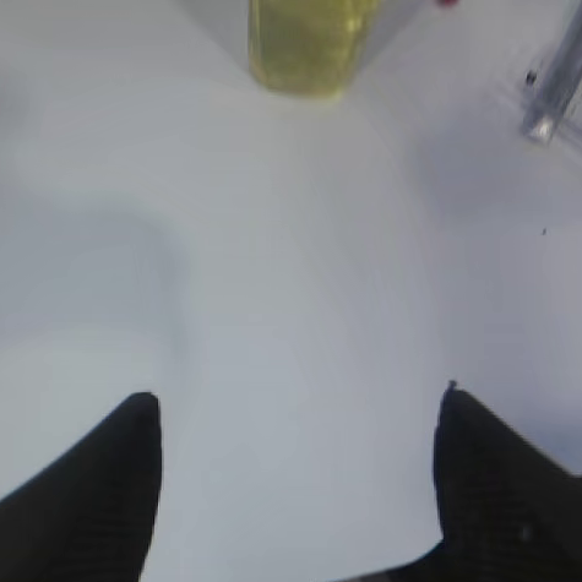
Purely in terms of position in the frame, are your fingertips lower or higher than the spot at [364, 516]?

higher

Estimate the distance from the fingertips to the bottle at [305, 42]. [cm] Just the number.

22.0

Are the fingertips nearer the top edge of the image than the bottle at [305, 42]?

no

